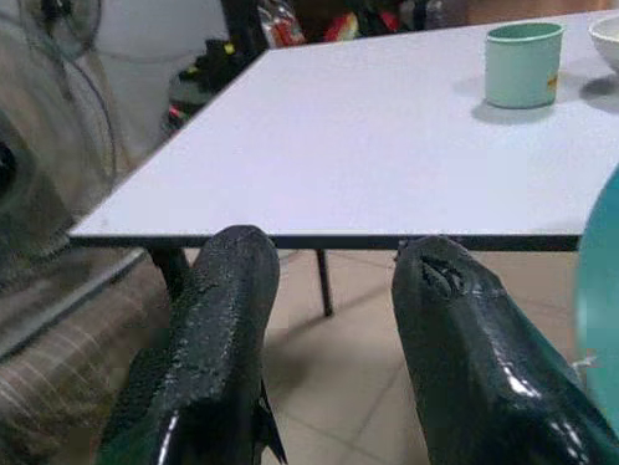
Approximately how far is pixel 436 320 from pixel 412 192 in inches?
15.25

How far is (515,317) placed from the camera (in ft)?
0.226

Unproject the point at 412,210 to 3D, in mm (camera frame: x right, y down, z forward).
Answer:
(86, -18, 429)

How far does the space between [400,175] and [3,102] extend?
64.6cm

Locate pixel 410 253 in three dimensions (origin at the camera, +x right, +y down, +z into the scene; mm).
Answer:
(18, 4, 91)

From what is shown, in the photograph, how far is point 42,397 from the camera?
0.766 metres

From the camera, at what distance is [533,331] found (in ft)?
0.222

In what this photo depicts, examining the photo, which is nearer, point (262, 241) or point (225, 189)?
point (262, 241)

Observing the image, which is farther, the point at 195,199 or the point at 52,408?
the point at 52,408

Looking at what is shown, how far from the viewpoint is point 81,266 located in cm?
95.1

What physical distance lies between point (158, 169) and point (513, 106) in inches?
16.34

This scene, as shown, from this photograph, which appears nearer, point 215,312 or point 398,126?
point 215,312

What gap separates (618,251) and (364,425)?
826 mm

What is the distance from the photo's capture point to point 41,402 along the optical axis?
0.765 meters

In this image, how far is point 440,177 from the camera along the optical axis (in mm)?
466

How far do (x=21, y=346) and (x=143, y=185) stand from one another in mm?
430

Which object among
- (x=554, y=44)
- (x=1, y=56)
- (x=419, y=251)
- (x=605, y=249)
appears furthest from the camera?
(x=1, y=56)

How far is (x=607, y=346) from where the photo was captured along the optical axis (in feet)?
0.791

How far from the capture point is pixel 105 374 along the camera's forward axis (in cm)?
84.3

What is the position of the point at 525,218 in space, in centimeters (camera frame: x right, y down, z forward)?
(16.3, -1.1, 38.9)

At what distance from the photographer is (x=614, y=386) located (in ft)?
0.760

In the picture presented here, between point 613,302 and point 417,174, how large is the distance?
0.820 ft

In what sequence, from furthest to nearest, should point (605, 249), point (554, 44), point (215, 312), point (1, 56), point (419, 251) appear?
point (1, 56)
point (554, 44)
point (605, 249)
point (419, 251)
point (215, 312)
